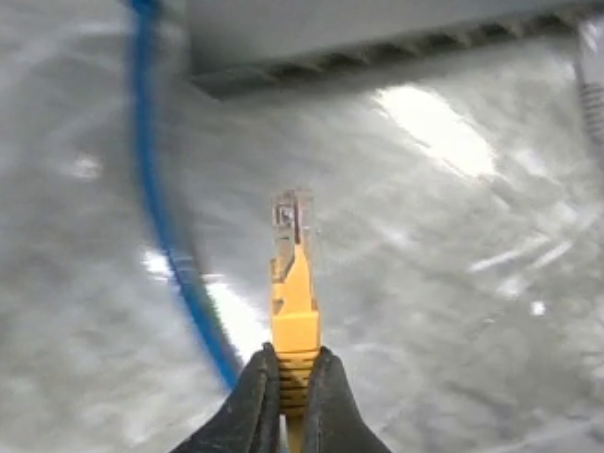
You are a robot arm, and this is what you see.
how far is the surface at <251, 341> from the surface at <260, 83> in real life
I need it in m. 0.080 m
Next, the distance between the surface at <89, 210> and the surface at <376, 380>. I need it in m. 0.110 m
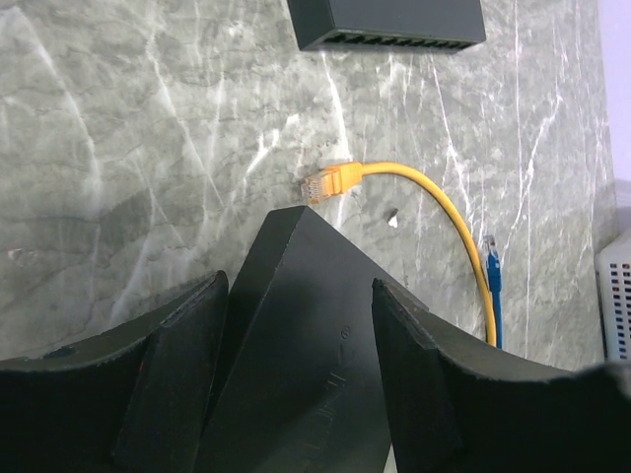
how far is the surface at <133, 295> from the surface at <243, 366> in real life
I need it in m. 0.045 m
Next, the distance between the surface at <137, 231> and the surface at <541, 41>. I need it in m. 0.474 m
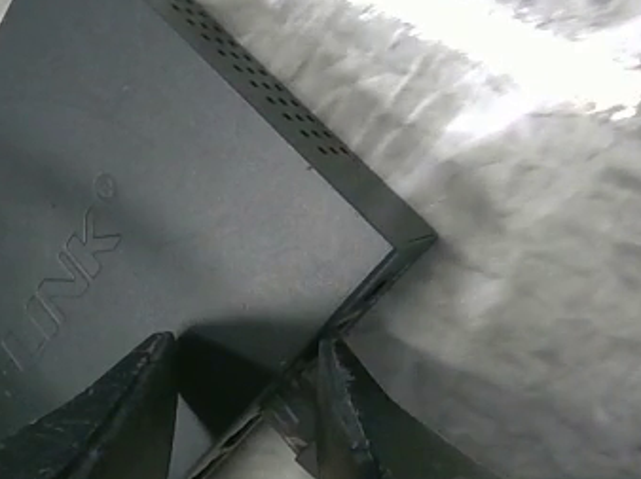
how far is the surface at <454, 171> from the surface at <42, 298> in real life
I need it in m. 0.093 m
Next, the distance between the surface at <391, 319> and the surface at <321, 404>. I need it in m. 0.029 m
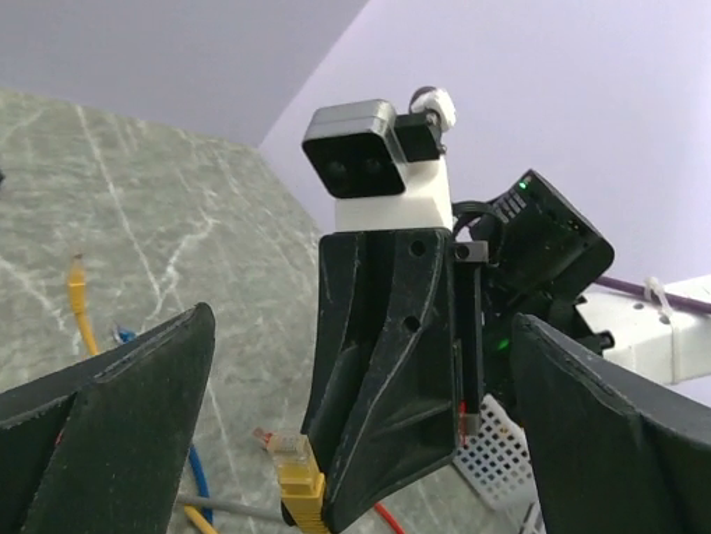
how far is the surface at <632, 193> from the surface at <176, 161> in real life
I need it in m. 0.607 m
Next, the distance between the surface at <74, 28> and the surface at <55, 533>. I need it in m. 0.642 m
